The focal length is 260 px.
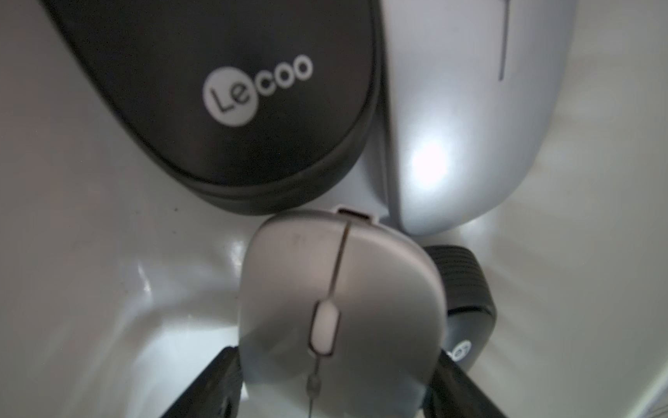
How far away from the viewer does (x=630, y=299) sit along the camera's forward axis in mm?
71

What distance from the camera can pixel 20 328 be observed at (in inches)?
2.37

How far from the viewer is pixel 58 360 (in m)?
0.07

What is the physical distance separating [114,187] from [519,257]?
0.13m

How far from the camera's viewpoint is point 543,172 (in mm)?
84

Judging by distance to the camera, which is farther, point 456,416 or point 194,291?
point 194,291

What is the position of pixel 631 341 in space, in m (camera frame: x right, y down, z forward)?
(0.079, 0.033, 0.071)

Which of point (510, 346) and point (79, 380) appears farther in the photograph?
point (510, 346)

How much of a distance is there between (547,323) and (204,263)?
4.59 inches

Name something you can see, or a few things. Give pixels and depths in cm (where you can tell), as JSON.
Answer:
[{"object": "white storage box", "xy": [44, 229]}, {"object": "silver mouse", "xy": [339, 310]}, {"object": "black Lecoo mouse", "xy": [214, 88], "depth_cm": 4.7}]

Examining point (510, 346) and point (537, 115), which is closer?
point (537, 115)

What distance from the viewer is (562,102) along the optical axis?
0.249 feet

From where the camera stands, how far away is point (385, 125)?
0.07m

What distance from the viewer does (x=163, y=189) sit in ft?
0.24

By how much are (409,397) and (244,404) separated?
7.4 centimetres

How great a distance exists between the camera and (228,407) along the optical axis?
8.3cm

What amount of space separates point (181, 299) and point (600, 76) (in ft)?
0.45

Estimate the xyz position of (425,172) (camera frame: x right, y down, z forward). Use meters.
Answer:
(0.025, -0.010, 0.072)
